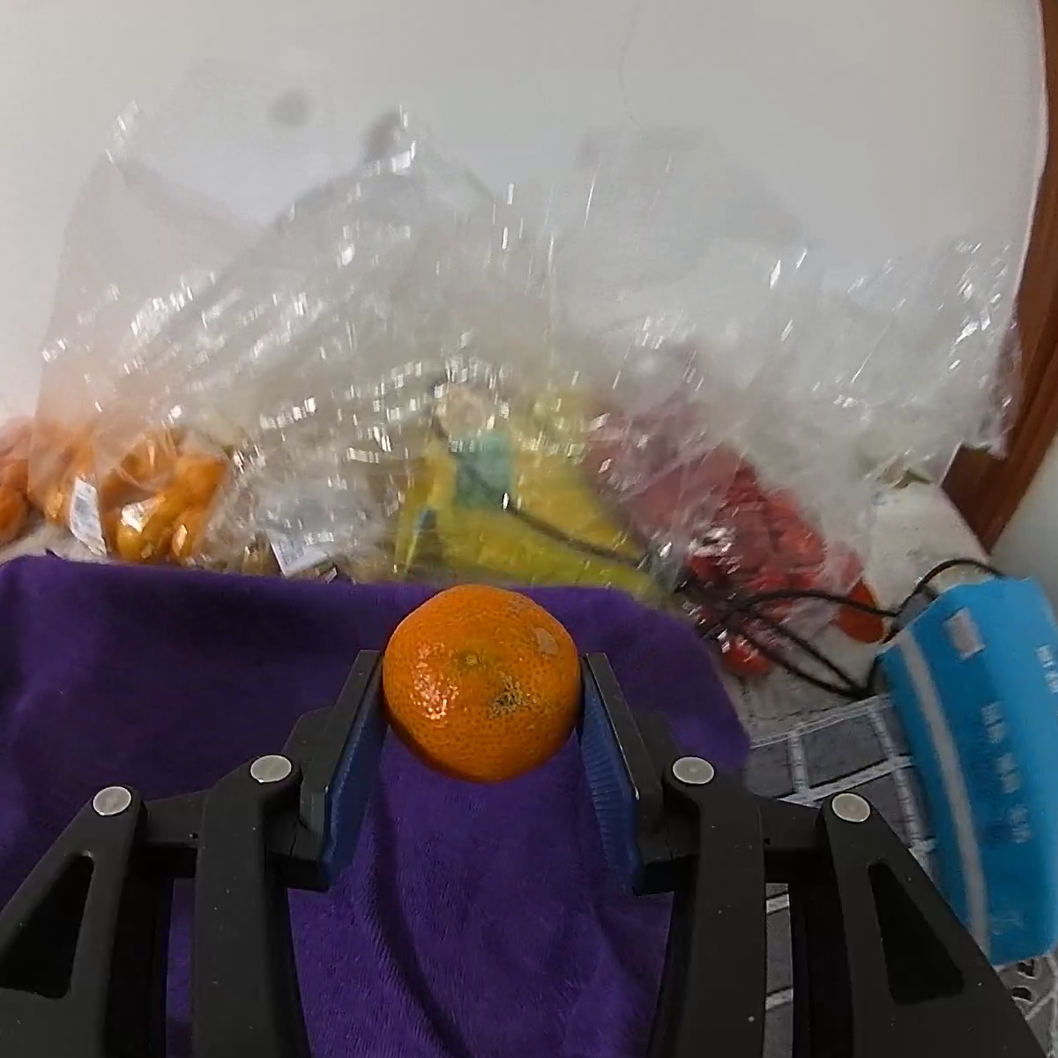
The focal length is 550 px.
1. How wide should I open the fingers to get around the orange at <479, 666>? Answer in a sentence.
In reality, the orange at <479, 666> is 3.9 cm wide.
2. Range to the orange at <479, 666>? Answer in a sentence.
In this image, the depth of the orange at <479, 666> is roughly 10.0 cm.
